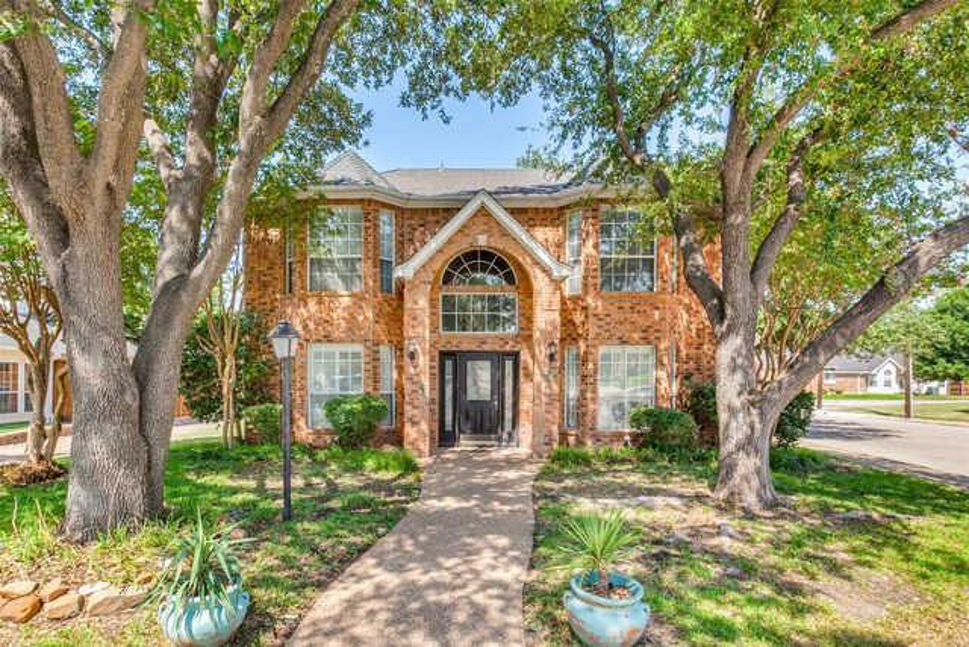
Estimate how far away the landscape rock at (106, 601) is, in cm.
384.0
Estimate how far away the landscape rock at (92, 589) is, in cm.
389.9
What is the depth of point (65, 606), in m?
3.785
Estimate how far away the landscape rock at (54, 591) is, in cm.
386.8
